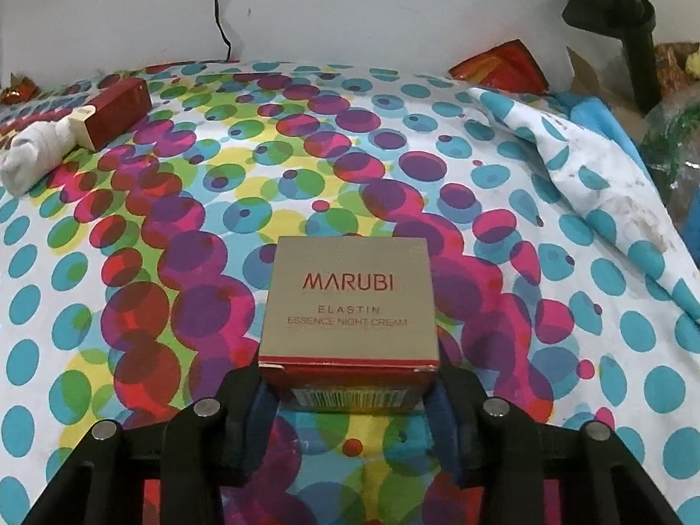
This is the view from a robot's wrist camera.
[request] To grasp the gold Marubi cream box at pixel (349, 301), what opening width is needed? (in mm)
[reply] About 45 mm, judging by the image.
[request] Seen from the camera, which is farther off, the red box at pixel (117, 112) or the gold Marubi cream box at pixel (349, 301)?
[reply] It's the red box.
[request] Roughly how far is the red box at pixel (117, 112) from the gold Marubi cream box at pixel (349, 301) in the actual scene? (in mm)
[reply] Just about 219 mm.
